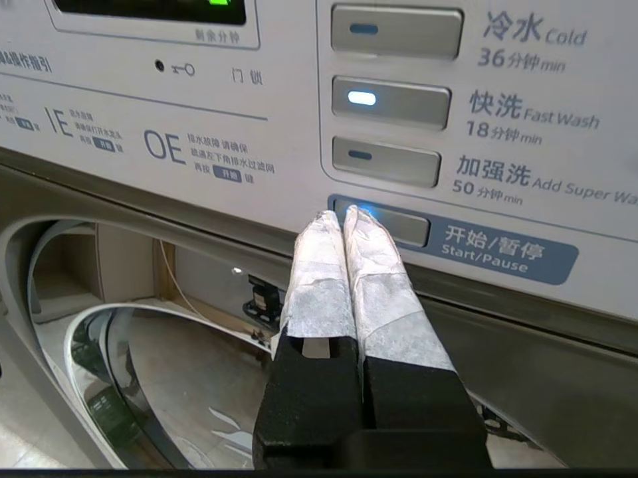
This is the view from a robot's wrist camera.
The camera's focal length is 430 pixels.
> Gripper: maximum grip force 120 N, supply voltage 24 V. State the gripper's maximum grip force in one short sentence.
The gripper's maximum grip force is 120 N.
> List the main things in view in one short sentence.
A washing machine with a control panel, grey buttons, a small display and an open round door is in view, along with a gripper's two taped fingers.
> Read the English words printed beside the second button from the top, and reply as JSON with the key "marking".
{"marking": "Fast Wash"}
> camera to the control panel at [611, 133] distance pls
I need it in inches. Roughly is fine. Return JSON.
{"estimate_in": 4}
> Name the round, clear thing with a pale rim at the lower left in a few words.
an open washing machine door
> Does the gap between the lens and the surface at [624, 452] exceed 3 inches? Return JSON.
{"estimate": true}
